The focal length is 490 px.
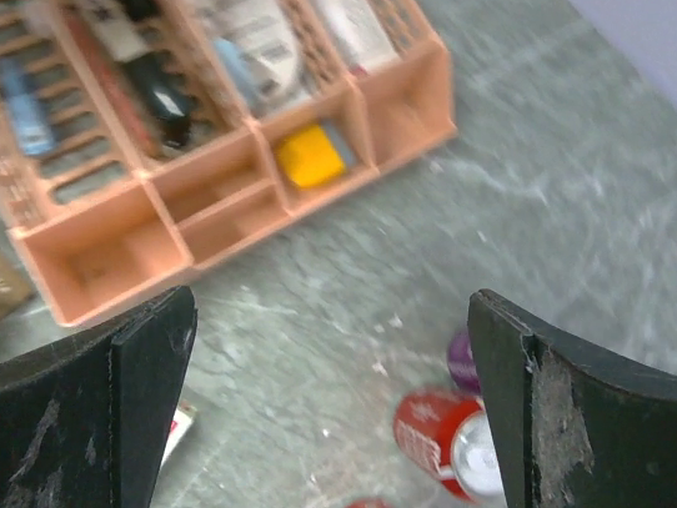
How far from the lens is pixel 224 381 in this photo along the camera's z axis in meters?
0.393

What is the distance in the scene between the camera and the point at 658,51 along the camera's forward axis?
0.484 meters

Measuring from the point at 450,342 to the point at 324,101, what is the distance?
0.230 meters

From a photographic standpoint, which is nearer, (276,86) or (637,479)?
(637,479)

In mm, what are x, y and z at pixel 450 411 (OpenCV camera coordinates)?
(74, 103, 324)

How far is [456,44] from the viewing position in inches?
18.78

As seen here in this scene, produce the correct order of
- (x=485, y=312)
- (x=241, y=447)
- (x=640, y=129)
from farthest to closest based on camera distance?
1. (x=640, y=129)
2. (x=241, y=447)
3. (x=485, y=312)

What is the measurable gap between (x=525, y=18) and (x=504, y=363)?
49.0 cm

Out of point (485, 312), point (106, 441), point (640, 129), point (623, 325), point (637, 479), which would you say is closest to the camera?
point (637, 479)

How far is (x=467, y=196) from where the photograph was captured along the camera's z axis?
0.455 metres

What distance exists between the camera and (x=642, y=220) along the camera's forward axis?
0.487 meters

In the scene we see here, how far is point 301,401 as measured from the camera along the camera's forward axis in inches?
15.80

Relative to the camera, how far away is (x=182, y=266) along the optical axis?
0.316 m

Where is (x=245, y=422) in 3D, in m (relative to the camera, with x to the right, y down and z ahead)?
(-0.073, 0.132, 0.391)

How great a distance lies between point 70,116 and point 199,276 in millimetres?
166

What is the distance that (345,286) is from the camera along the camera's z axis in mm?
422

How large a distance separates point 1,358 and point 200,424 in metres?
0.153

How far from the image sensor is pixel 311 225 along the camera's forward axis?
424mm

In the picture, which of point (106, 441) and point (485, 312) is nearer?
point (106, 441)

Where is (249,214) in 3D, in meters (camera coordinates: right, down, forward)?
(-0.072, -0.033, 0.401)

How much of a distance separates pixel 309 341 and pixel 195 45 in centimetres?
24.7

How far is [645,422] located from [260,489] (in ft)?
1.223
